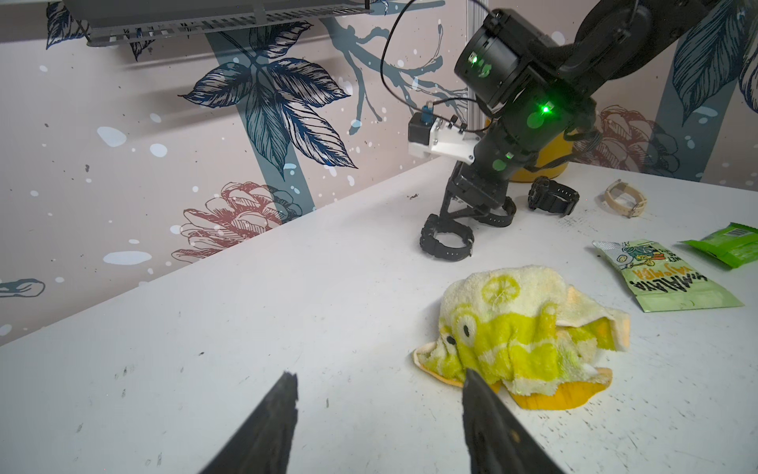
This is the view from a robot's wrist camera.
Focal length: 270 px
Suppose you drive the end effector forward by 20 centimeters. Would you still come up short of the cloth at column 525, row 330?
No
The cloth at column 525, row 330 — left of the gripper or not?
No
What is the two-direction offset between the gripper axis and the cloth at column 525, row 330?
Right by 11.9 centimeters and down by 7.5 centimeters
